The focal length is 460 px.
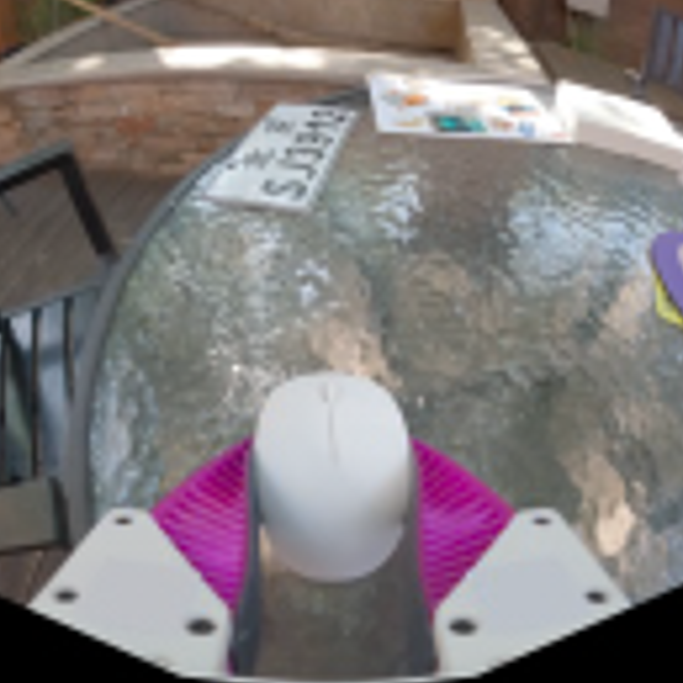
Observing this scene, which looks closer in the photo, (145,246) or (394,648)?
(394,648)

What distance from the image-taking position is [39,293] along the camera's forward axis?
4.087 feet

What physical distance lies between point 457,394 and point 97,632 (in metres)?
0.195

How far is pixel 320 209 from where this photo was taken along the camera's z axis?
325 mm

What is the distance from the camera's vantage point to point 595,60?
2.205 meters

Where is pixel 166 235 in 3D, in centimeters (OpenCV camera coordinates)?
(-12.4, -7.2, 30.5)

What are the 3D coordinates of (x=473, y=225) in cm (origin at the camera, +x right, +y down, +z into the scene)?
(9.6, -8.1, 31.6)

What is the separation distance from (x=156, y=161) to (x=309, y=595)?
1747 mm

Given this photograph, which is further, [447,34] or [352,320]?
[447,34]

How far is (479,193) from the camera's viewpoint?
341mm

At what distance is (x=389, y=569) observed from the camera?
0.177 meters

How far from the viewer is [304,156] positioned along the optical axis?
1.200ft

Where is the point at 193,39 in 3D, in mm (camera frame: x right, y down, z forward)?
(-1094, -2174, 2739)

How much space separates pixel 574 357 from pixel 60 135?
2.024 meters

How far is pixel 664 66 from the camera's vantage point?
0.952 m

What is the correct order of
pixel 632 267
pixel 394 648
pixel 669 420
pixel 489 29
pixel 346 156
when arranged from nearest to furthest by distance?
pixel 394 648
pixel 669 420
pixel 632 267
pixel 346 156
pixel 489 29

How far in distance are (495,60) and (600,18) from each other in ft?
6.712

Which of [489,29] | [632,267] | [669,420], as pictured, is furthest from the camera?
[489,29]

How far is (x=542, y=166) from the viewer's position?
0.373 metres

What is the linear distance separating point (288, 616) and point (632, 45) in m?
3.773

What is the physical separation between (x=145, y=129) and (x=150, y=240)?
1473 mm

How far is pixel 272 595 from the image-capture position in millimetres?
168

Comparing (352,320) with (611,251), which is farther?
(611,251)
